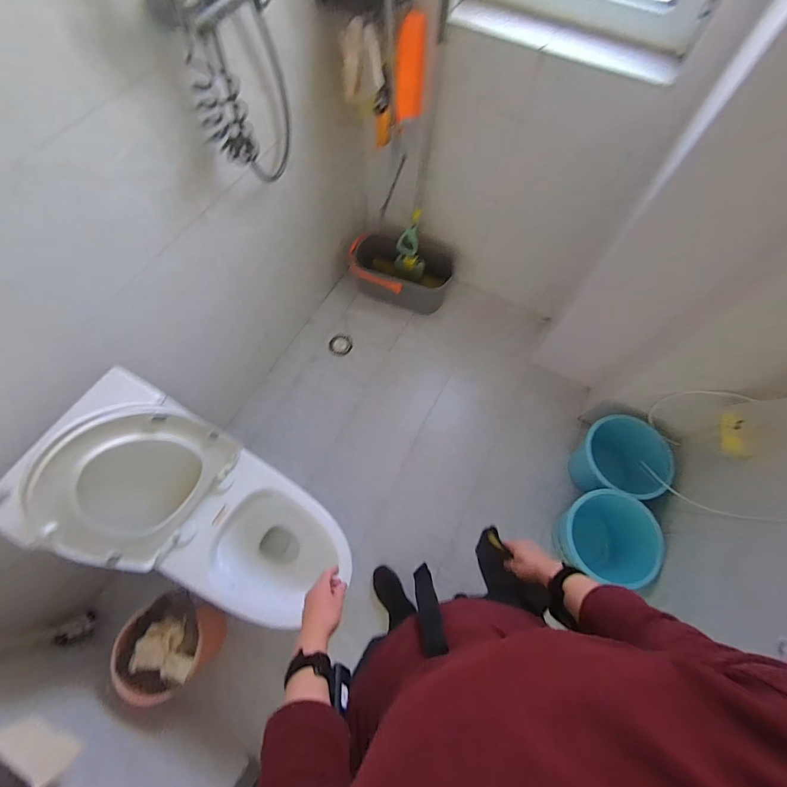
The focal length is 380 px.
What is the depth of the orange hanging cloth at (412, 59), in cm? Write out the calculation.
Edges: (413, 8), (408, 120)
Real size ≈ 34.0 cm
Size in pixels = √((413 - 408)² + (120 - 8)²) = 112 px
Distance = focal length · real size / size in pixels = 380 · 34.0 / 112 = 115.4 cm
